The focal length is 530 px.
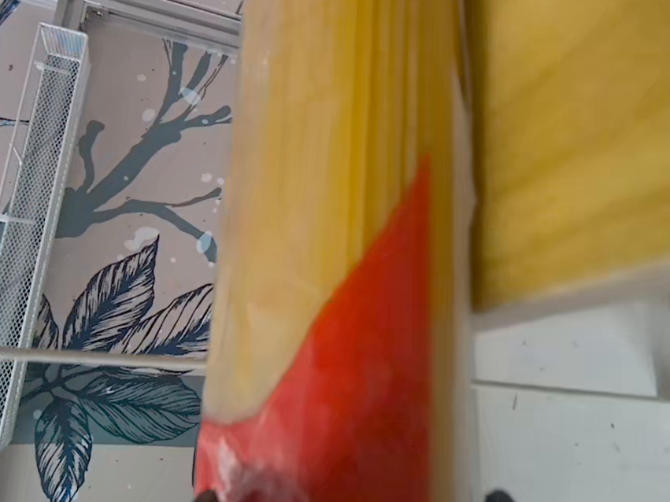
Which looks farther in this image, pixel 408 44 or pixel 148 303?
pixel 148 303

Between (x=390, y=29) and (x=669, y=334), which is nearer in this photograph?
(x=390, y=29)

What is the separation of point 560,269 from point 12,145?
2.533ft

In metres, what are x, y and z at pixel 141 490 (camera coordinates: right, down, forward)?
(-0.238, 0.276, 0.690)

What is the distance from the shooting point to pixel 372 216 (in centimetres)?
7.0

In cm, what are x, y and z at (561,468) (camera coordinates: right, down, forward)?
(11.3, 10.0, 26.6)

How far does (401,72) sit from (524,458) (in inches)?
10.64

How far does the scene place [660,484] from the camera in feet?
0.708

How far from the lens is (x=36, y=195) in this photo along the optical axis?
65.5 centimetres

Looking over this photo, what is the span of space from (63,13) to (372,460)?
0.794m

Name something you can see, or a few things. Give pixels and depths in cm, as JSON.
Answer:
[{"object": "red pasta pack", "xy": [338, 239], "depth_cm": 7.1}]

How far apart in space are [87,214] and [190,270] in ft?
0.487

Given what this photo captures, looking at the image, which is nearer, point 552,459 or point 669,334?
point 669,334

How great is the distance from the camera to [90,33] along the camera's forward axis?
732 millimetres

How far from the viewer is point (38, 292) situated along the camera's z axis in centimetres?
63.3

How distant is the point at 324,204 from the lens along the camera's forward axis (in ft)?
0.239

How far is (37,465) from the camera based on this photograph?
0.658 meters

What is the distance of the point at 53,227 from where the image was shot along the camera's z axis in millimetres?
656
